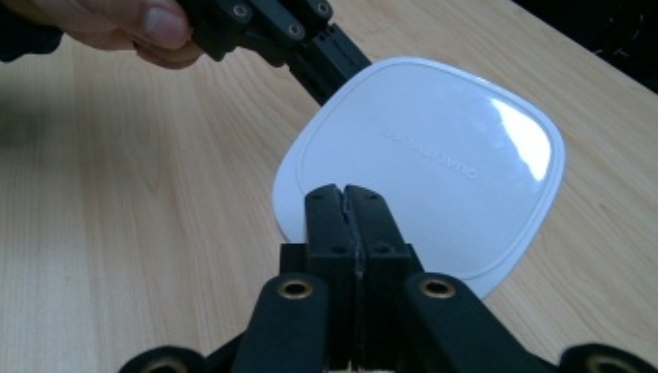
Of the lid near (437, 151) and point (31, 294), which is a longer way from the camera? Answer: point (31, 294)
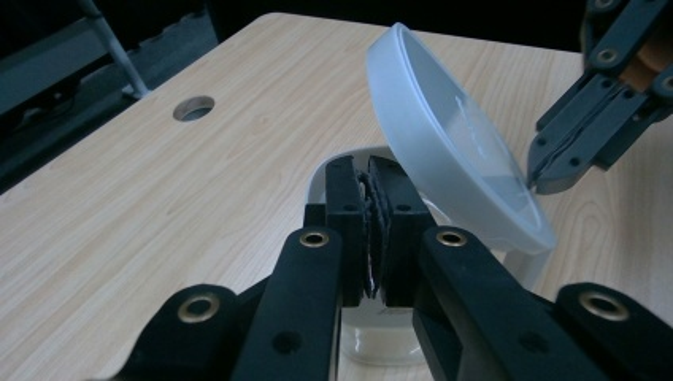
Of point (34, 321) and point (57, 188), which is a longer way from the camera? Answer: point (57, 188)
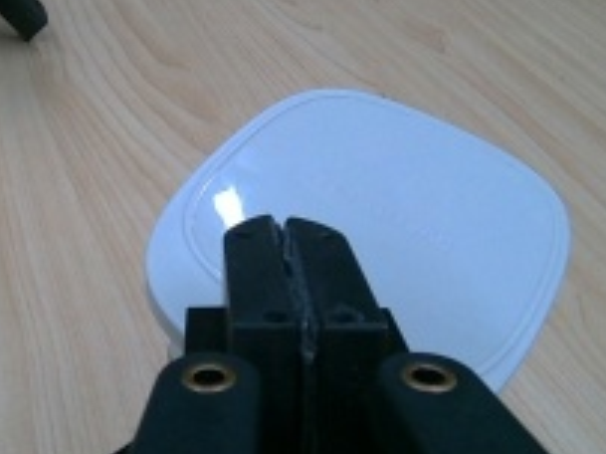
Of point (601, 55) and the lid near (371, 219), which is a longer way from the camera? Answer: point (601, 55)
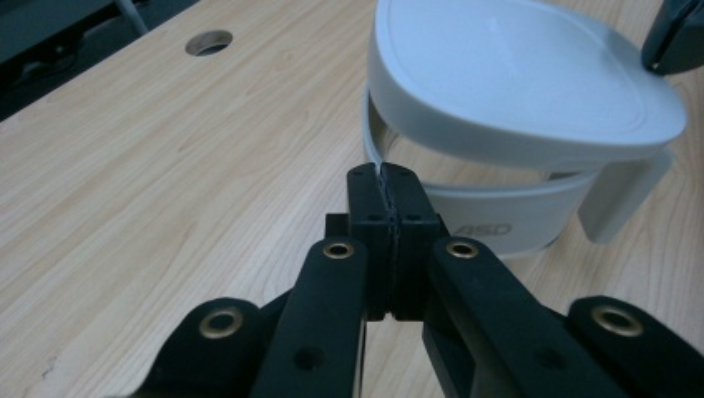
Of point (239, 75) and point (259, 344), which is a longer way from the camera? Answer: point (239, 75)
